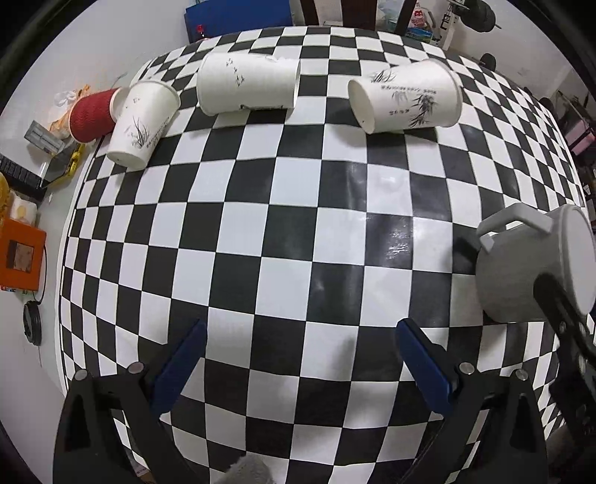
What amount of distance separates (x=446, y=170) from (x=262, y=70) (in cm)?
18.7

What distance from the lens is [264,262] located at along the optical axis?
170mm

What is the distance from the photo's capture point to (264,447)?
0.455ft

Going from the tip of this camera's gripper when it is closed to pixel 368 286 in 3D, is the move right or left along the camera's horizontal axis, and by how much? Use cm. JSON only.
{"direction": "right", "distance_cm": 4.9}

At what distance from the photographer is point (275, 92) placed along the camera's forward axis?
165mm

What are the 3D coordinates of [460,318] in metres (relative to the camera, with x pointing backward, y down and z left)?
(-0.147, 0.054, -0.130)

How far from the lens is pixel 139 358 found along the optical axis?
0.162 m

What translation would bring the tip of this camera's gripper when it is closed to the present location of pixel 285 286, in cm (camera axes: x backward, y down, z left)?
(-3.5, -0.9, 1.0)

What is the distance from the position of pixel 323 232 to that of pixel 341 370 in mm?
103

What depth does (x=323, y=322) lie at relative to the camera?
0.158m

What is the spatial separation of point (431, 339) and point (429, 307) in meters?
0.025

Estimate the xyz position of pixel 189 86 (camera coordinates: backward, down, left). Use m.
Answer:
(-0.226, -0.224, 0.151)

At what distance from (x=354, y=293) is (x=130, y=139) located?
24.9cm

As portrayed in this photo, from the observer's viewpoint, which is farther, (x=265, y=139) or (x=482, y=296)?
(x=265, y=139)

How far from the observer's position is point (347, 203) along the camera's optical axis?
17.3 centimetres

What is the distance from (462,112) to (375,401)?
0.316 metres

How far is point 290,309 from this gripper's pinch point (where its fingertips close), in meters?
0.033

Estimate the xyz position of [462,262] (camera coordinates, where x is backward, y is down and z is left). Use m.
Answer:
(-0.156, 0.009, -0.134)

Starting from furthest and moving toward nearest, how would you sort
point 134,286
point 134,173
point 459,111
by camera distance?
point 134,173 > point 134,286 > point 459,111

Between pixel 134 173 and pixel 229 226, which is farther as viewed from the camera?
pixel 134 173

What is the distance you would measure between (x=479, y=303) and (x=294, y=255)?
0.163m

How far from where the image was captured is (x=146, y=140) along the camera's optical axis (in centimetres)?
17.6

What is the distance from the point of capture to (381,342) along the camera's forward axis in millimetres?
151

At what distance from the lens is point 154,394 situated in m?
0.055

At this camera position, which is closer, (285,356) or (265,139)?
(285,356)

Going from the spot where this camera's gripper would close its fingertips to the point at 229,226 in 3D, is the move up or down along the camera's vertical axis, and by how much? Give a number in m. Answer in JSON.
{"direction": "up", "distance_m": 0.055}

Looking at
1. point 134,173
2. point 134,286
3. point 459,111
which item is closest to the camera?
point 459,111
